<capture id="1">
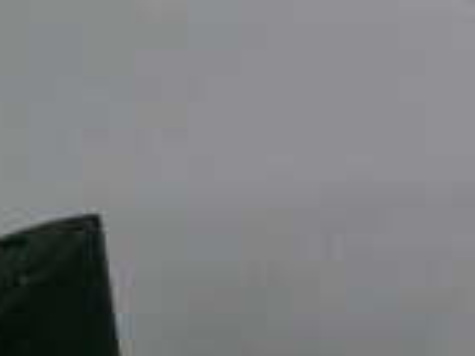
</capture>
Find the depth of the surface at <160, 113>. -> 18.0 centimetres.
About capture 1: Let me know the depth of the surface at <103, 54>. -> 19.0 centimetres.
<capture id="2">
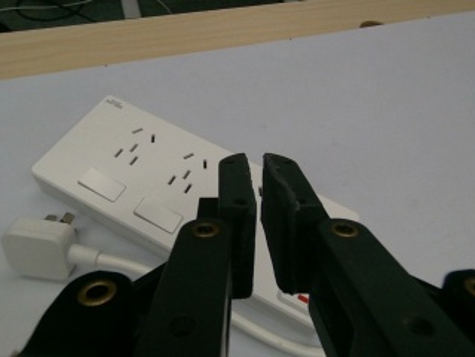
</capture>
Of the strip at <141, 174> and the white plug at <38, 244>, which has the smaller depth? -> The white plug.
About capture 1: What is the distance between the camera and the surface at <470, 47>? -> 19.5 centimetres.
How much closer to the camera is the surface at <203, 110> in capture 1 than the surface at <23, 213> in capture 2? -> 3.9 centimetres.
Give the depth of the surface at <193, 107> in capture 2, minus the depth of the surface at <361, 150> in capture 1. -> 11.5 centimetres.
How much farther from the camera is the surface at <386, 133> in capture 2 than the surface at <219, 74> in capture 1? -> 11.4 centimetres.
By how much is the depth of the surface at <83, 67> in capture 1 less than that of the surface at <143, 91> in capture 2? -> 10.7 centimetres.
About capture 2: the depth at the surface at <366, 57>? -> 35.9 centimetres.
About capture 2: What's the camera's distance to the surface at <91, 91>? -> 28.6 centimetres.
